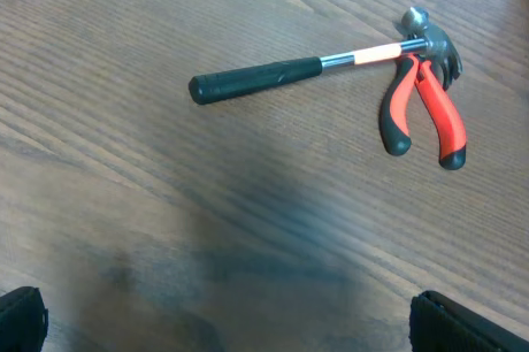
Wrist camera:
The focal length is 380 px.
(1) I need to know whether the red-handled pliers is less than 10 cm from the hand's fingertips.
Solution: no
